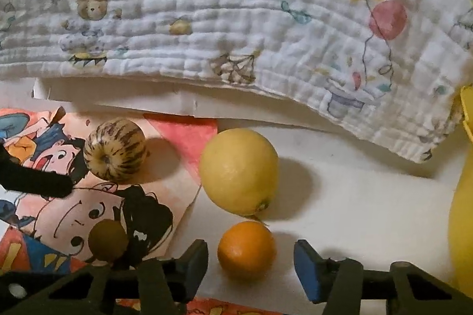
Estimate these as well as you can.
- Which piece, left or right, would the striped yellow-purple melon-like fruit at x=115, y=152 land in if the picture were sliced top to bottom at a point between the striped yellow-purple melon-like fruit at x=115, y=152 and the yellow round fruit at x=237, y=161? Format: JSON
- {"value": "left"}
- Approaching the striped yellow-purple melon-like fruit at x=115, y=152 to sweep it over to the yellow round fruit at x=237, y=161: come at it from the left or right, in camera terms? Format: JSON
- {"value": "left"}
